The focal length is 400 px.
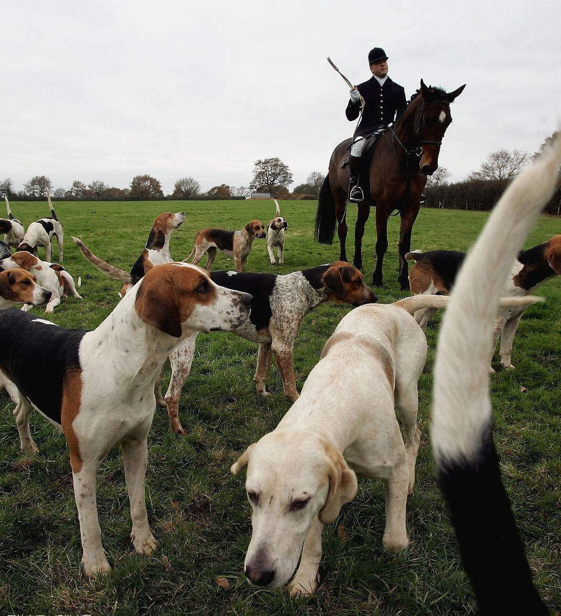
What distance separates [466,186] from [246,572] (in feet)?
146

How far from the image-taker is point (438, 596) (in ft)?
7.50

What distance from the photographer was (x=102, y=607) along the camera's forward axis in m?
2.28

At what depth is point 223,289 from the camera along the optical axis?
296 cm

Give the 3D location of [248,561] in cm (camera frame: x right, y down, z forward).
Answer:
(-14, 107, 167)

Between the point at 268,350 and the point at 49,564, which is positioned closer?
the point at 49,564

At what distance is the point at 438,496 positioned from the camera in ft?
9.93

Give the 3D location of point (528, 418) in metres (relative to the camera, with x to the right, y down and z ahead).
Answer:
(2.50, 1.12, 4.02)

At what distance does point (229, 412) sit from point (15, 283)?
402cm

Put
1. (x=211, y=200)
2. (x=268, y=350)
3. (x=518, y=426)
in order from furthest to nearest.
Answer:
(x=211, y=200), (x=268, y=350), (x=518, y=426)

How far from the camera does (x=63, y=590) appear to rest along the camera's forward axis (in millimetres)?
2334

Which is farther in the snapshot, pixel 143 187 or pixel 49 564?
pixel 143 187

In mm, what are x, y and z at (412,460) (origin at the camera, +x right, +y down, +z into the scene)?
(1038, 1199, 3123)

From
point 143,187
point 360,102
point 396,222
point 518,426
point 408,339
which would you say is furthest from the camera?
point 143,187

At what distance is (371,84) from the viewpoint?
9.07 metres

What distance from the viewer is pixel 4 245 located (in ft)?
33.3

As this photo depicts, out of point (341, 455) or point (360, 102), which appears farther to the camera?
point (360, 102)

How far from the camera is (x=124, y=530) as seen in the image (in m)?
2.79

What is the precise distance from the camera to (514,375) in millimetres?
4934

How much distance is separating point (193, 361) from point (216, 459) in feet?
7.07

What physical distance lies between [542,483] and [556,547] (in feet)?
1.94

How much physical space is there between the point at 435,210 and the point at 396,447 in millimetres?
39098

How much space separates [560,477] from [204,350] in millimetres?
4410
